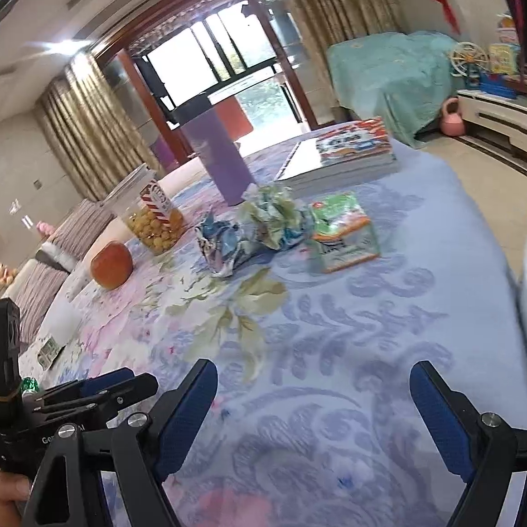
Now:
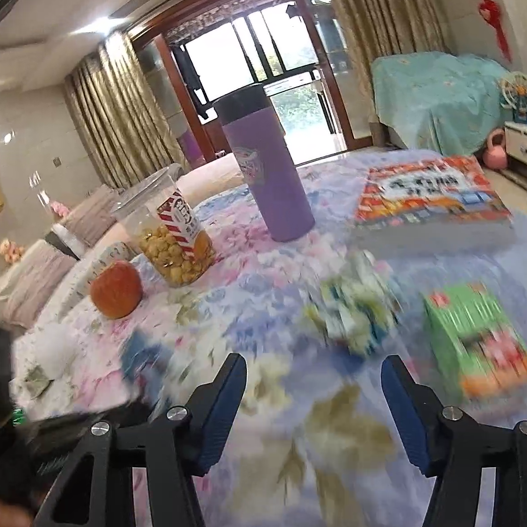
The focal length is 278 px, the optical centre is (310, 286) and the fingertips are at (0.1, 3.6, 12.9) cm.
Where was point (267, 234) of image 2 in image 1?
[224, 203]
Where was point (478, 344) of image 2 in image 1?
[336, 219]
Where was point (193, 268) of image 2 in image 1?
[170, 236]
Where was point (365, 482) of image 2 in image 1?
[267, 316]
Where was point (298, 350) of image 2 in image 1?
[237, 259]
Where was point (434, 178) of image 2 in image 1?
[343, 138]
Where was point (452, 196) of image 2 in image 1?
[350, 147]
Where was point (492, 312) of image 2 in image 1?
[351, 203]
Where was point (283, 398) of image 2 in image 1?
[223, 285]
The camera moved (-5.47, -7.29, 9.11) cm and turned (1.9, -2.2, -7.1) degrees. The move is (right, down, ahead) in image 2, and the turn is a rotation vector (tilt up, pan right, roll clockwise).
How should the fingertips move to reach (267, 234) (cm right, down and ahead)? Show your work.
Same point in image 1: (224, 203)
Lens distortion: too large to triangulate
Depth: about 35.6 cm
Right of the camera = (x - centre x) * depth / focal length = (267 - 310) * 35.6 / 278 = -5.5 cm
Down from the camera = (y - centre y) * depth / focal length = (234 - 286) * 35.6 / 278 = -6.7 cm
Offset = (right, down, depth) - fingertips = (-5.5, -6.7, 35.6) - (0.1, 3.6, 12.9) = (-5.6, -10.3, 22.7) cm
Would the fingertips close on that exact spot? no
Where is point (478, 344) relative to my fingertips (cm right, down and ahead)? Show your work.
Same point in image 1: (336, 219)
Lens distortion: too large to triangulate
Depth: about 12.3 cm
Right of the camera: about 8.8 cm
Down from the camera: about 3.0 cm
Offset = (right, down, depth) - fingertips = (8.8, 3.0, 12.3) - (0.1, 3.6, 12.9) = (8.7, -0.6, -0.6) cm
Would the fingertips close on that exact spot? no
